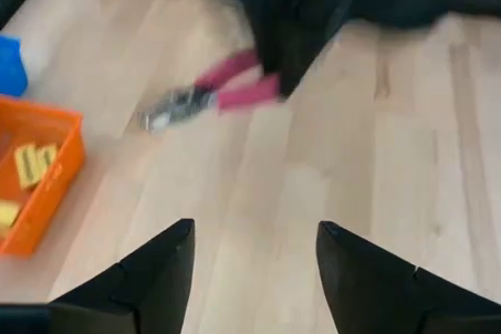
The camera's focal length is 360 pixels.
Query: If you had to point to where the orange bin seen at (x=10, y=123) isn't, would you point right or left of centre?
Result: Right
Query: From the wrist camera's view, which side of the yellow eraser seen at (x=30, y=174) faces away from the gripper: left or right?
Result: Left
